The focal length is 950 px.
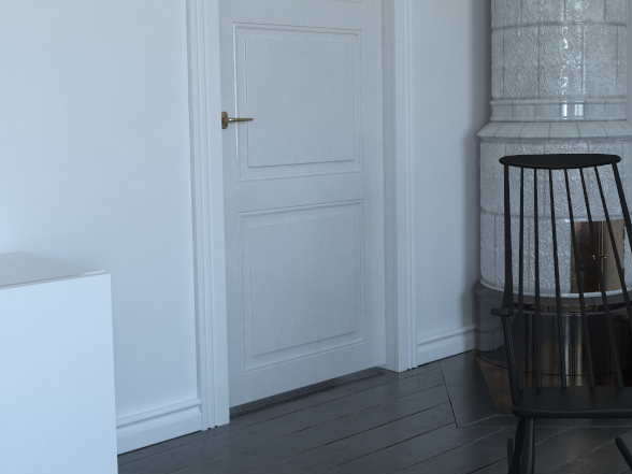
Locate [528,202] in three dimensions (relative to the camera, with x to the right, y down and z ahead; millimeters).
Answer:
(917, -149, 4059)

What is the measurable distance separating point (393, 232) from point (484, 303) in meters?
0.56

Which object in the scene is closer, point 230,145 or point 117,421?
point 117,421

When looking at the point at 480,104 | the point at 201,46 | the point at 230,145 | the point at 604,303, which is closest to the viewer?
the point at 604,303

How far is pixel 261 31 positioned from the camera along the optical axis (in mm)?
3621

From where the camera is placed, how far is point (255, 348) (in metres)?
3.74

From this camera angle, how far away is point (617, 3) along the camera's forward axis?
4.01m

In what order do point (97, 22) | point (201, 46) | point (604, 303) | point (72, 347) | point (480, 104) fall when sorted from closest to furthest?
point (72, 347) < point (604, 303) < point (97, 22) < point (201, 46) < point (480, 104)

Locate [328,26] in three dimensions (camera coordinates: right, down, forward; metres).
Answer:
(0.05, -0.86, 3.84)

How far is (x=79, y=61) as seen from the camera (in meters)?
3.06

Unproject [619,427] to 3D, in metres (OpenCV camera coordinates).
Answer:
(1.10, 0.69, 3.43)

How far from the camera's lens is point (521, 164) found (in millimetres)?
3054

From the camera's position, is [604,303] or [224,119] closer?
[604,303]

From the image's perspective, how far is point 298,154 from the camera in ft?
12.4

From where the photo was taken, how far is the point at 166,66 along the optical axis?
3283mm

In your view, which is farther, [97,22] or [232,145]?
[232,145]

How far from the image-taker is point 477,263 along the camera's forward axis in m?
4.54

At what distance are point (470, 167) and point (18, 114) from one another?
2229 millimetres

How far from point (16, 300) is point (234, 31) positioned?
152 cm

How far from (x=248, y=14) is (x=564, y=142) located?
1441mm

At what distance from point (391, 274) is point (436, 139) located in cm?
66

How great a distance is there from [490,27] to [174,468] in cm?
254

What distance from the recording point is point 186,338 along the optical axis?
3.45 m
